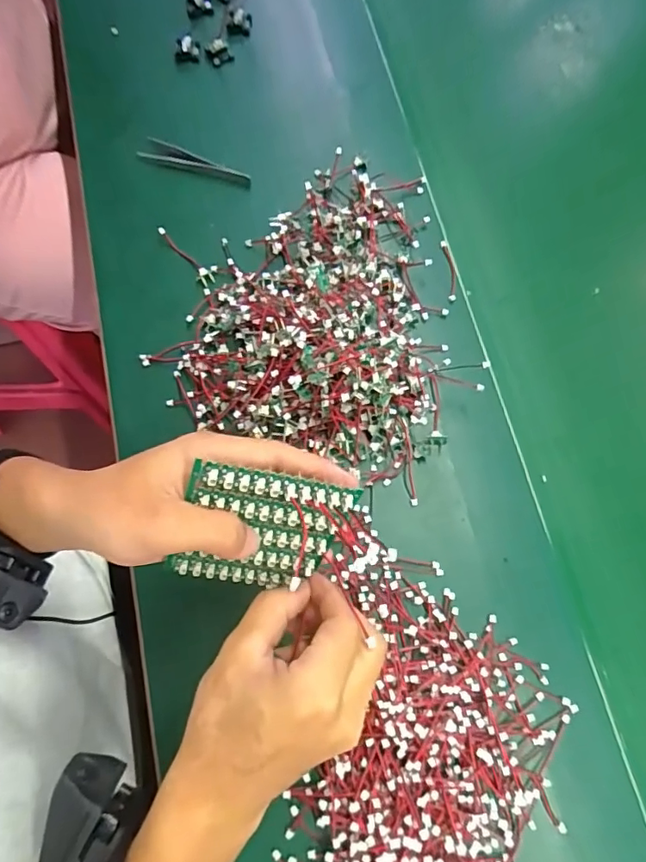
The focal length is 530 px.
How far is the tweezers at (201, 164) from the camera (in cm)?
46.1
